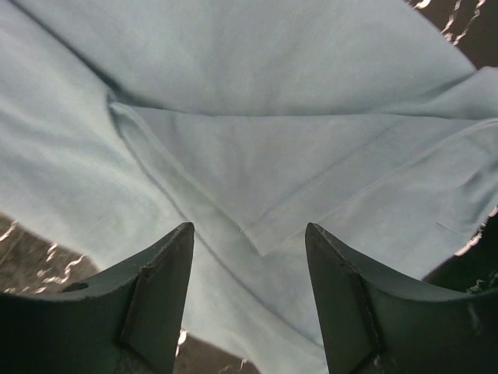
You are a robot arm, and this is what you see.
axial distance tip to the grey cloth at pixel column 251, row 120: 7.1 cm
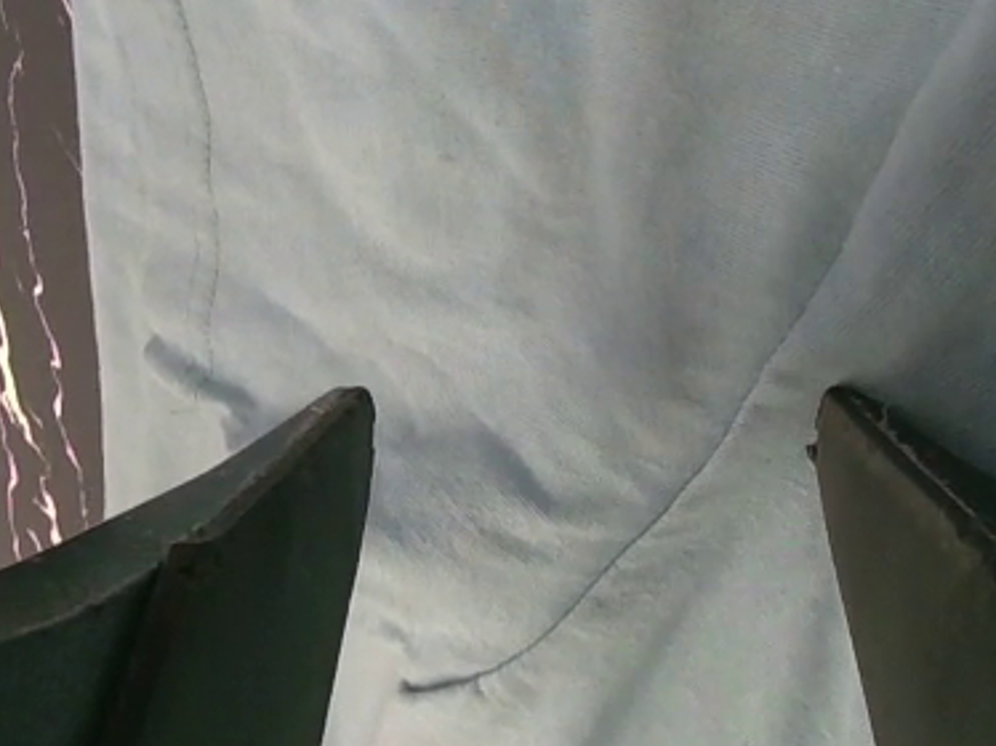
axial distance tip to the cloth at pixel column 627, row 35: 4.2 cm
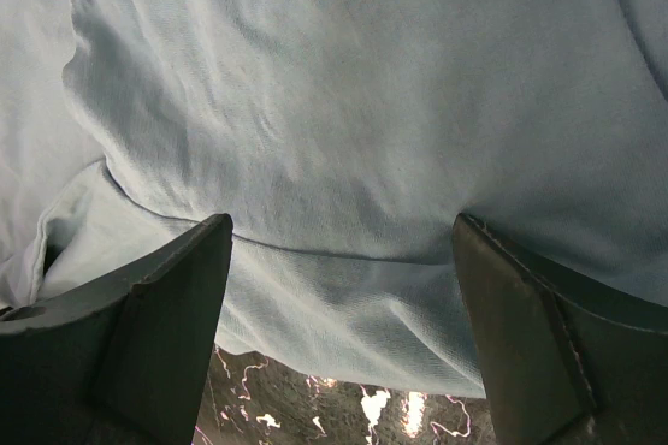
axial distance tip to the grey cloth at pixel column 343, row 60: 3.6 cm
